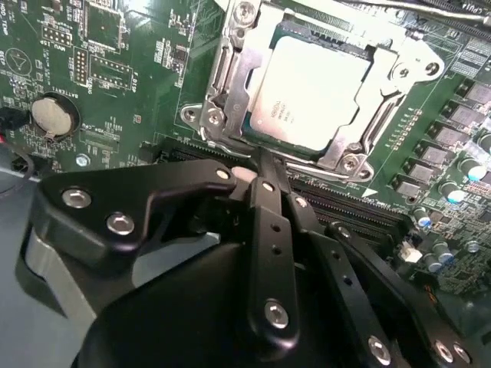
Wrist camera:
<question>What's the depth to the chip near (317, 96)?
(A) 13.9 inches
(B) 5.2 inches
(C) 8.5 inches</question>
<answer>(B)</answer>
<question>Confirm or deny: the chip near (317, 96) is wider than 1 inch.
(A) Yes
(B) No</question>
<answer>(A)</answer>
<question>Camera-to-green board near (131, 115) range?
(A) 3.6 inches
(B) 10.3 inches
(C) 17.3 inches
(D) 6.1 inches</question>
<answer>(D)</answer>
